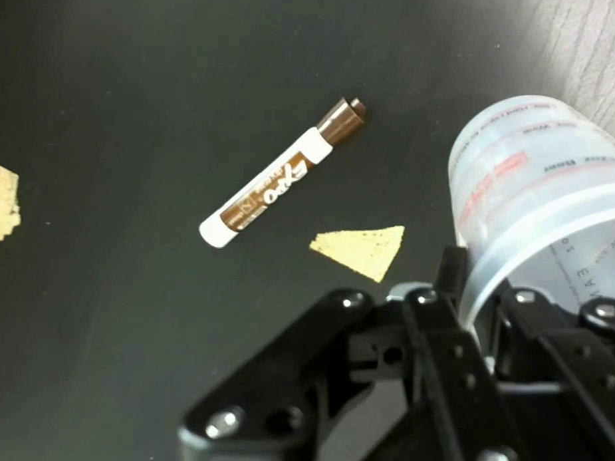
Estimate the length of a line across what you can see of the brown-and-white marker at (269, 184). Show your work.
Real span ≈ 12.3 cm
Opposite edges: (206, 241), (360, 104)
Span in the image = √((360 - 206)² + (241 - 104)²) = 206 px
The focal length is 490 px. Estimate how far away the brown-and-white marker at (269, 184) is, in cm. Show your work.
Depth = focal length × real span / span in the image = 490 × 12.3 / 206 = 29.3 cm
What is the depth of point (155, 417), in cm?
35.1
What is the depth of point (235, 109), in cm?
28.5
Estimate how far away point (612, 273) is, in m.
0.194
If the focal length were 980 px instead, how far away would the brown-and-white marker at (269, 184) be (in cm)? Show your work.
Depth = focal length × real span / span in the image = 980 × 12.3 / 206 = 58.5 cm
